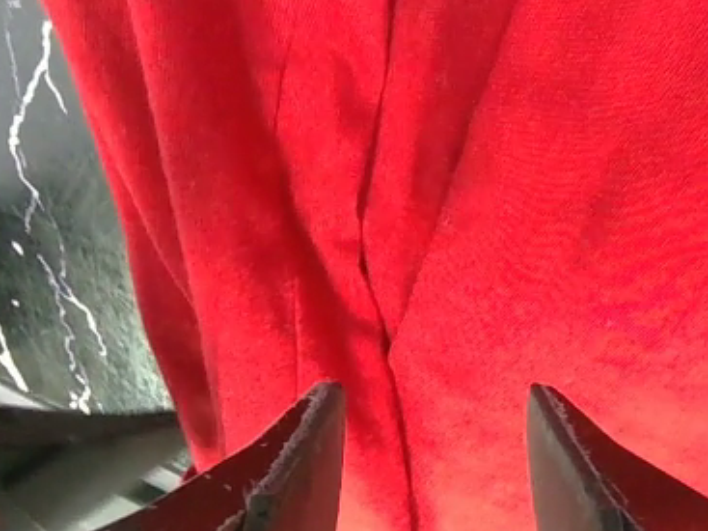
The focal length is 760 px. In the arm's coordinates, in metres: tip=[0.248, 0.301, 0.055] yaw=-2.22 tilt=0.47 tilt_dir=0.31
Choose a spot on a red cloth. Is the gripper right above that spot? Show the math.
Red cloth: at (658, 124)
Going straight down, the gripper lands at: (497, 298)
Gap right in the picture ≈ 0.031 m
Gap up in the picture ≈ 0.049 m
Picture right, in the arm's axes = (cos(yaw), sin(yaw)) = (cos(-2.22), sin(-2.22)) = (-0.605, -0.797)
Picture up, in the arm's axes = (-sin(yaw), cos(yaw)) = (0.797, -0.605)
Move = gap right × picture right + gap up × picture up = 0.031 × (-0.605, -0.797) + 0.049 × (0.797, -0.605) = (0.020, -0.054) m
New position = tip + move = (0.248, 0.301) + (0.020, -0.054) = (0.268, 0.247) m
Distance to move = √(0.020² + (-0.054)²) = 0.058 m
Lined up (within 0.02 m)? 0.058 ≥ 0.02, so no
